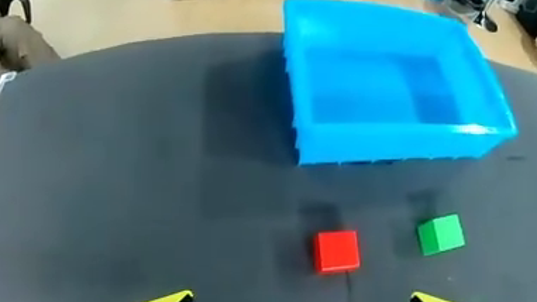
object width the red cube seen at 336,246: 0.034 metres
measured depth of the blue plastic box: 0.319 metres
